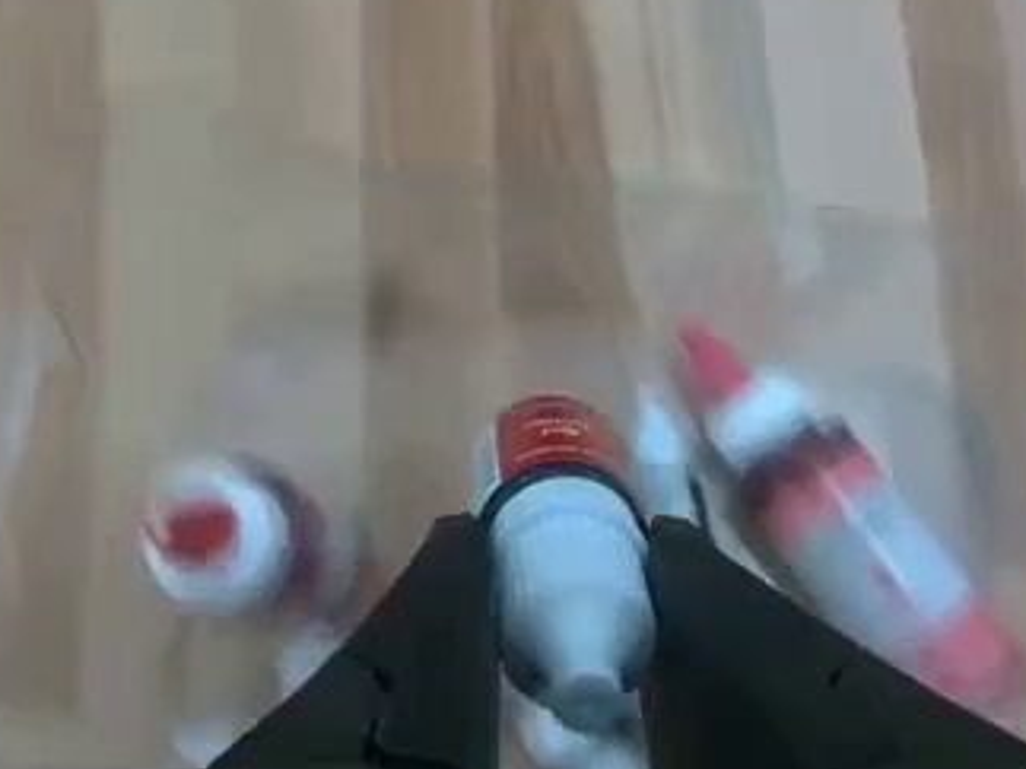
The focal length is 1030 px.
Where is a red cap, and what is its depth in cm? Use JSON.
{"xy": [719, 373], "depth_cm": 28.3}
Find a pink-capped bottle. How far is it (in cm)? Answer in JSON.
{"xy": [881, 576], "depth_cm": 25.7}
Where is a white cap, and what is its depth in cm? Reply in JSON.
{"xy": [217, 522], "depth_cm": 20.6}
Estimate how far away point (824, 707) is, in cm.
6.6
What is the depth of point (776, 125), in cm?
32.6
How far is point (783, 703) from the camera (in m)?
0.066
